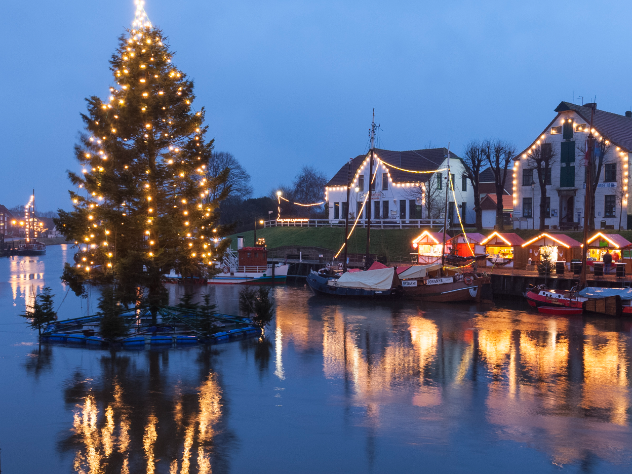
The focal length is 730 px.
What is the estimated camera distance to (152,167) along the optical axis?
2575 centimetres

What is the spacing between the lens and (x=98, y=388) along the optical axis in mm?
19557

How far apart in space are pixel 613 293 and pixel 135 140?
24.8 m

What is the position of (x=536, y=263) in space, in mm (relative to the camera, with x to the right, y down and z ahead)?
(14630, 1738, 47704)

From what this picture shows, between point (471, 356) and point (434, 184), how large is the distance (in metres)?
40.3

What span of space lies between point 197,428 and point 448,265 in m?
36.3

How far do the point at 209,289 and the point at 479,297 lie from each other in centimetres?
1996

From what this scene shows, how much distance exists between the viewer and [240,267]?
57.6 metres

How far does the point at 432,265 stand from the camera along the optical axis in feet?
148

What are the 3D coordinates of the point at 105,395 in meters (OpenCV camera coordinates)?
(-5.35, 4.04, 18.74)

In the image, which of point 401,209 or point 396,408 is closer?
point 396,408

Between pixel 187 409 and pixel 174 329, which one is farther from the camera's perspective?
pixel 174 329

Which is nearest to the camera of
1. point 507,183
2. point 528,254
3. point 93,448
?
point 93,448

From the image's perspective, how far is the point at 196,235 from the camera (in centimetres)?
2595

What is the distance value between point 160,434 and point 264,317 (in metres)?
13.0

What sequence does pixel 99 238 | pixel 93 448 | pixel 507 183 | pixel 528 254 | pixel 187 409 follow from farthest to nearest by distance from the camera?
pixel 507 183 > pixel 528 254 > pixel 99 238 > pixel 187 409 > pixel 93 448

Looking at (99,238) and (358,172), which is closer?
(99,238)

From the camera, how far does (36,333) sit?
2877cm

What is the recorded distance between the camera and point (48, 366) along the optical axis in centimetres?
2242

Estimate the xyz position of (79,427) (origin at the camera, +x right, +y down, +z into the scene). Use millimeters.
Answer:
(-5109, 4130, 16005)

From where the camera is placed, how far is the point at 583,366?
76.2ft

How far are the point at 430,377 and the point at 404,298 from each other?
21.6 meters

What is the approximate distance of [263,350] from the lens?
84.3 feet
